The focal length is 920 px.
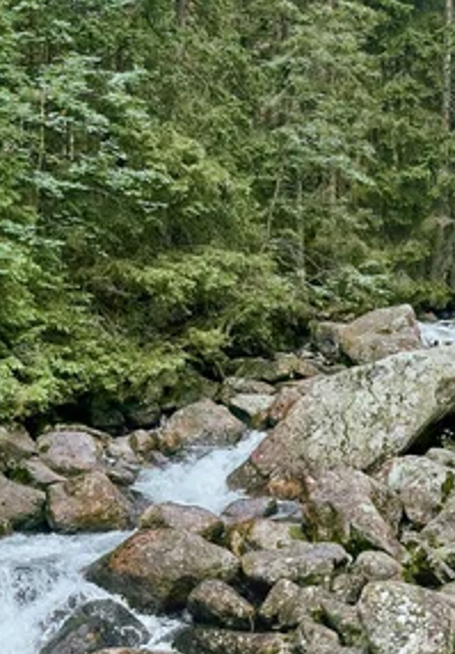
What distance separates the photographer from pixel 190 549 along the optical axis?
939 cm

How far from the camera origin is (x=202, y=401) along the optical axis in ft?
51.9

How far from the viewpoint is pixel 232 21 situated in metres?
21.8

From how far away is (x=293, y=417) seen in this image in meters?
13.1

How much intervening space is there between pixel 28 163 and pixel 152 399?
16.4 feet

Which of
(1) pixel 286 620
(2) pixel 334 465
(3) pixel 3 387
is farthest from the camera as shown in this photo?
(2) pixel 334 465

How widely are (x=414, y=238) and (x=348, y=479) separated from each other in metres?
16.9

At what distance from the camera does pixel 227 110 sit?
1909 cm

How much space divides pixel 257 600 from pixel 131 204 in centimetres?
842

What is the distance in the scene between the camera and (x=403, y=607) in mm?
7952

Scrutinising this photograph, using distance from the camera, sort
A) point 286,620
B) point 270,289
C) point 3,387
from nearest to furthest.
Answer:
point 286,620
point 3,387
point 270,289

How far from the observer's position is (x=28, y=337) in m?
12.3

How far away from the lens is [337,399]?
42.1ft

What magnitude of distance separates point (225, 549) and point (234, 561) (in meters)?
0.22

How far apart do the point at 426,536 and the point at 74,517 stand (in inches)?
163

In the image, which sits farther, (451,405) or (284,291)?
(284,291)

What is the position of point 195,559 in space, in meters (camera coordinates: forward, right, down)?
(9.31, -0.32, 2.36)

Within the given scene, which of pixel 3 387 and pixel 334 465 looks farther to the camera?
pixel 334 465

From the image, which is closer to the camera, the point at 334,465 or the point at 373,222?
the point at 334,465

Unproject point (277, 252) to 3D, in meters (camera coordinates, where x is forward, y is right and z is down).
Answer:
(21.24, 1.16, -1.71)

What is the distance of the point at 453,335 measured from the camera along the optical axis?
2082 cm

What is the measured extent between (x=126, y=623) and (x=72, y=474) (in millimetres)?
4132

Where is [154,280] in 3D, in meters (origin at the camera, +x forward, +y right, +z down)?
(15.07, -1.19, -0.76)
